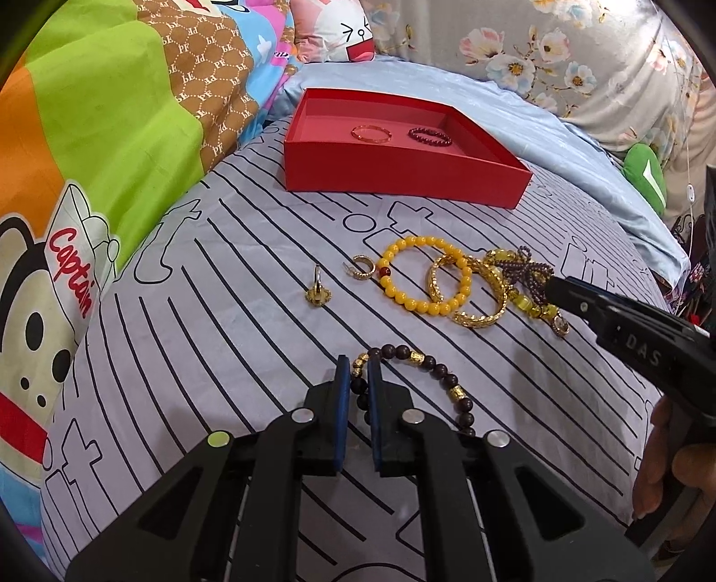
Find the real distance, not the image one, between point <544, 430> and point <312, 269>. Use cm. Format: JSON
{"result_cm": 18.0}
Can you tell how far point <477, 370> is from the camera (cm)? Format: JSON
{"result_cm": 14.5}
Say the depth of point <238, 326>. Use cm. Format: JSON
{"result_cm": 14.4}
